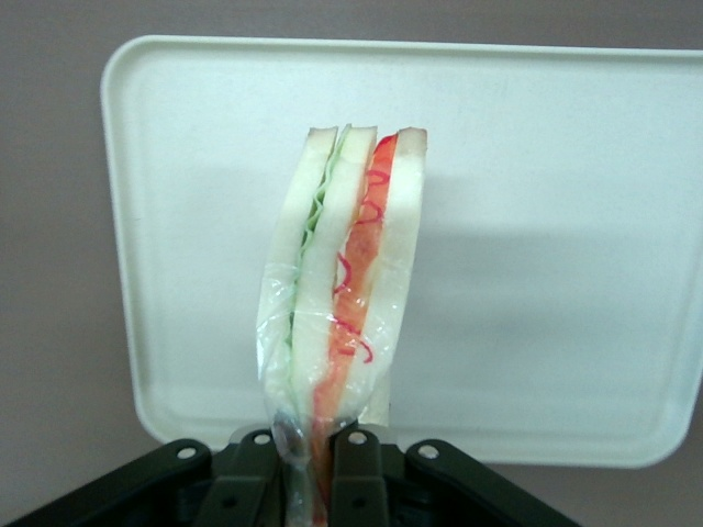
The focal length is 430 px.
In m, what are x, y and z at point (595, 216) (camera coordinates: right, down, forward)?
(0.152, -0.033, 0.267)

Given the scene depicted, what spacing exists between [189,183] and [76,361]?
157 mm

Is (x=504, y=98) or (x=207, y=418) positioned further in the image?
(x=207, y=418)

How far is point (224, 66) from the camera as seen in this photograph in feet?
0.817

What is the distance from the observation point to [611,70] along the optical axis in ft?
0.805

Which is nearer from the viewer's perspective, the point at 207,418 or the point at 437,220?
the point at 437,220

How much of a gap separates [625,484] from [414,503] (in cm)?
29.9

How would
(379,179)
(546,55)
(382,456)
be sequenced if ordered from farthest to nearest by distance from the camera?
(546,55) → (379,179) → (382,456)

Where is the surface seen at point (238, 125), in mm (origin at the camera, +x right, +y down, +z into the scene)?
(-70, -87, 257)

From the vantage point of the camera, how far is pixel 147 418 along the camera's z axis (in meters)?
0.304

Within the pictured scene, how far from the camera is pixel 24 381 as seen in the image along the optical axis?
307 millimetres

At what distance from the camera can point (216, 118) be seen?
0.841 ft

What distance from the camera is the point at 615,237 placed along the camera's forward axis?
0.885 ft

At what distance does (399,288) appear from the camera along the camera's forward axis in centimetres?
13.0

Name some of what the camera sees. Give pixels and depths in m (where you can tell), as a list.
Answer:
- clear-wrapped sandwich (345, 276)
- tray (549, 220): 0.268 m

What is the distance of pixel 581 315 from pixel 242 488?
261 millimetres

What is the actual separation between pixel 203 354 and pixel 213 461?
0.195m

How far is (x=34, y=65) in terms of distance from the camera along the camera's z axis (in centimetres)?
25.3
